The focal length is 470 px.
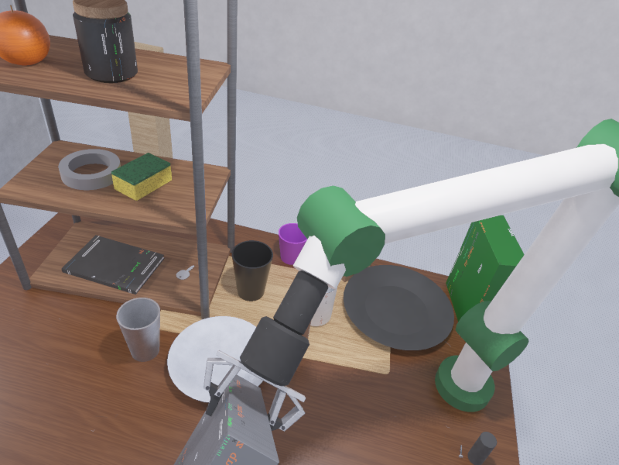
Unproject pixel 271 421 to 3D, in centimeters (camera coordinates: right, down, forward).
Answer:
(-4.5, 22.6, 56.6)

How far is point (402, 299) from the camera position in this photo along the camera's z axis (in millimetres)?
1085

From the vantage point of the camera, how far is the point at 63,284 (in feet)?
3.28

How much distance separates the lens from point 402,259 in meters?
2.35

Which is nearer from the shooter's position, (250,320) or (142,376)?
(142,376)

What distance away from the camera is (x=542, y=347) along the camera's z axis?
79.37 inches

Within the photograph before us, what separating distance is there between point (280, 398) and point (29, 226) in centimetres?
212.1

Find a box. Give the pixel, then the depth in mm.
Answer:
[483,263], 957 mm

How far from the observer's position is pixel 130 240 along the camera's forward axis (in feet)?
3.68

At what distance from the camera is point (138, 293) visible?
1.00 metres

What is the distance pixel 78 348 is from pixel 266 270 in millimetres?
388

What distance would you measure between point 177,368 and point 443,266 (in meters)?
1.73

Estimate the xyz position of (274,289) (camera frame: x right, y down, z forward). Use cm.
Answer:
(-8.0, 12.9, 107.1)

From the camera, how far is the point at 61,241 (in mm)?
1094

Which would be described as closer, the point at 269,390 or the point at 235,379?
the point at 235,379

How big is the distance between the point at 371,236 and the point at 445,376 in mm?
458

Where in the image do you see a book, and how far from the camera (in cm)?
(114, 264), 104.2 cm

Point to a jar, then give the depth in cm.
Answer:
[105,39], 69.7 cm

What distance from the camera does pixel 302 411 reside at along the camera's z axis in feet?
1.88

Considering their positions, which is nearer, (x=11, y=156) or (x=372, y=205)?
(x=372, y=205)
